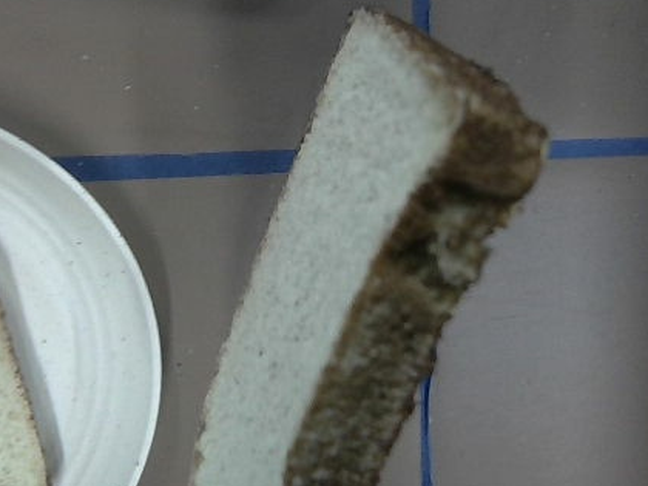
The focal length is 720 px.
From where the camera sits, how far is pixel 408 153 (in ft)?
0.352

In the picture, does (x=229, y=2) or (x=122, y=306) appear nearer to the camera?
(x=122, y=306)

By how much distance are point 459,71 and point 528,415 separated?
323mm

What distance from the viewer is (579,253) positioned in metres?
0.399

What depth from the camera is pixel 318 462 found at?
4.89 inches

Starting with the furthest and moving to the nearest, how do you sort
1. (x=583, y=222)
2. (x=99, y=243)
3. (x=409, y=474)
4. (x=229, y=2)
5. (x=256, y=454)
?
1. (x=583, y=222)
2. (x=409, y=474)
3. (x=229, y=2)
4. (x=99, y=243)
5. (x=256, y=454)

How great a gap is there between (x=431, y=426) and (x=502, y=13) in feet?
0.681

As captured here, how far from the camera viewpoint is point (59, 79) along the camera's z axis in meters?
0.264

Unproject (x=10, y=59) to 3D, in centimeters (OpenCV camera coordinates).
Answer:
(-11.6, -6.8, 25.6)

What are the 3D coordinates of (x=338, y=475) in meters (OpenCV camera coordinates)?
(0.002, 0.040, 0.126)

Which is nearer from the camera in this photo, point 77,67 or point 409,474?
point 77,67

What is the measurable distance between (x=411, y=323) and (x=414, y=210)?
0.74 inches

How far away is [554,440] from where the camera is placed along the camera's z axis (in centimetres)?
40.4

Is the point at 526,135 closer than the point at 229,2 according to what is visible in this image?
Yes

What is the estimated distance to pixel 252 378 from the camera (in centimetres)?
14.7

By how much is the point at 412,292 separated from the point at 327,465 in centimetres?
3.6

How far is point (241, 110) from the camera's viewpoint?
30.0cm

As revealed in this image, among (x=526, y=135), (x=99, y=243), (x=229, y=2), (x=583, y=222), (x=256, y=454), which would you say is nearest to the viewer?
(x=526, y=135)

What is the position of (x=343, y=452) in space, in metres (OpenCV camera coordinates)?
(0.003, 0.036, 0.124)

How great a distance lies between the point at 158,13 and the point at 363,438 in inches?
8.37

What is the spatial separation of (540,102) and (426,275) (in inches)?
11.56

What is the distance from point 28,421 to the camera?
25.0 centimetres

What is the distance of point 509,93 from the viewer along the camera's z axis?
103 mm
